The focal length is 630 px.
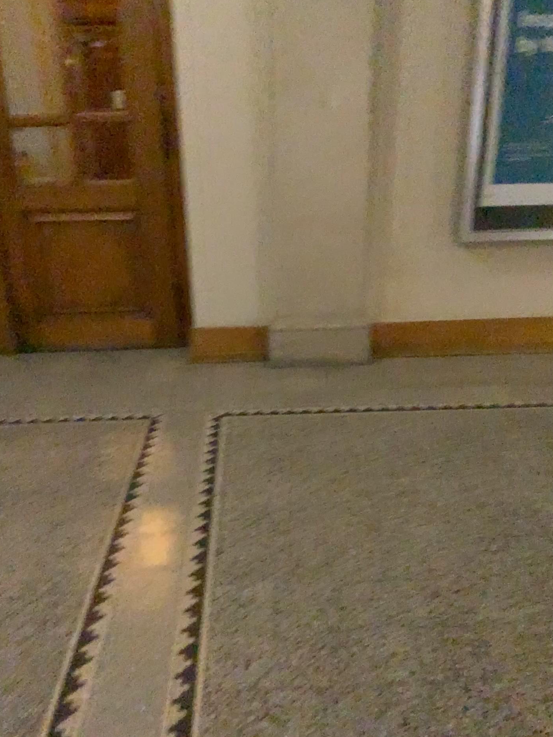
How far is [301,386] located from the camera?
3.50 m

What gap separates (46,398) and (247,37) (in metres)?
2.21

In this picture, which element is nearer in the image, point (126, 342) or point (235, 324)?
point (235, 324)

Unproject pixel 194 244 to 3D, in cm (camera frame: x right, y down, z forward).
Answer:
(-50, -76, 382)

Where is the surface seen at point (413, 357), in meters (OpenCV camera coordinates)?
(0.85, -0.07, 3.86)

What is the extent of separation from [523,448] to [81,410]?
2179mm

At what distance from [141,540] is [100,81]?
2.61m

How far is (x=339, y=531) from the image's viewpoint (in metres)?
2.30

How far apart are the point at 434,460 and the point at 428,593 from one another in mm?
834

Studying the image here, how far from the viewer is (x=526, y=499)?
8.02ft

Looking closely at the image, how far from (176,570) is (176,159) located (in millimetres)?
2307

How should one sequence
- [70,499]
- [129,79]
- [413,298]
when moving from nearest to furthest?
[70,499]
[129,79]
[413,298]

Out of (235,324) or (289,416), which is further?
(235,324)

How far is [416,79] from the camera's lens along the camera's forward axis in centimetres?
336

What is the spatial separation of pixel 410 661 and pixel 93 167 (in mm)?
3123

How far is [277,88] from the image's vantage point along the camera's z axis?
10.9 ft

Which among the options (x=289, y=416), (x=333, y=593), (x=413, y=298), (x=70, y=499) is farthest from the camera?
(x=413, y=298)

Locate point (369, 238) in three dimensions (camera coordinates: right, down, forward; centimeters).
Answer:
(54, -75, 363)

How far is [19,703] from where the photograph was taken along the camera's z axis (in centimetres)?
166

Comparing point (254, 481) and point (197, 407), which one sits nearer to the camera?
point (254, 481)

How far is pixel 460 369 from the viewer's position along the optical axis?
12.0 feet

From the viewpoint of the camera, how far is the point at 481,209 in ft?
11.8

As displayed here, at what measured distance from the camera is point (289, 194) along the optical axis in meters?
3.49
